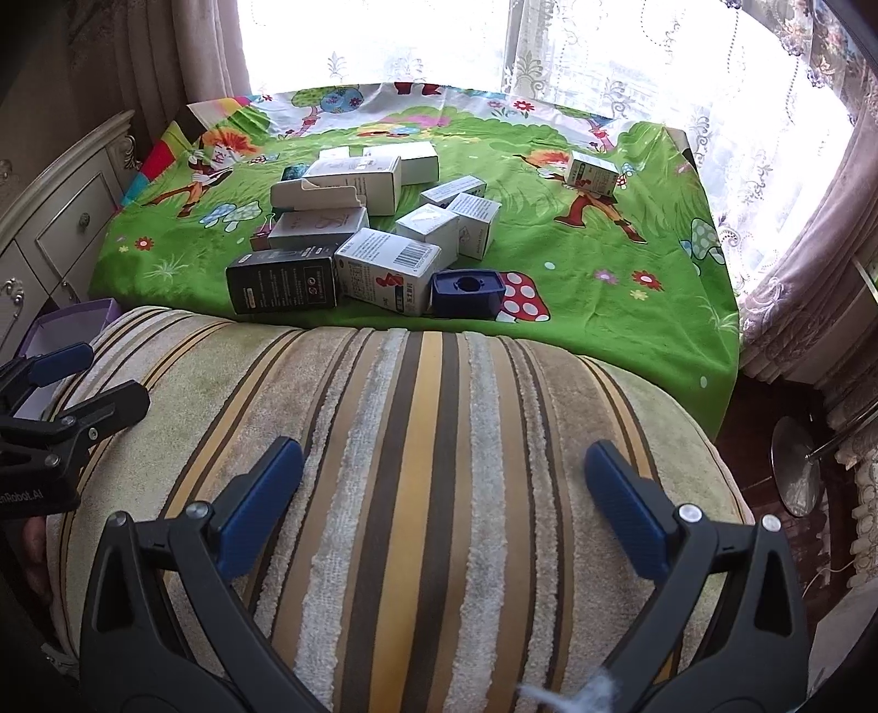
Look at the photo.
Does a 90 mm opening suffice to grasp the small dark blue box at (466, 293) across its width? (yes/no) yes
Tell me the distance from the viewpoint to the barcode at (411, 254). Give it in mm. Roughly is fine. Answer in a sentence. The barcode at (411, 254) lies at roughly 230 mm from the camera.
Between the barcode at (411, 254) and the small dark blue box at (466, 293), what's the distance (mm)? Roughly is fine. Answer in a sentence. As the crow flies, the barcode at (411, 254) to the small dark blue box at (466, 293) is 47 mm.
What's the depth to the small dark blue box at (466, 293) (mm)? Roughly is fine. Answer in a sentence. The camera sees the small dark blue box at (466, 293) at a depth of 227 mm.
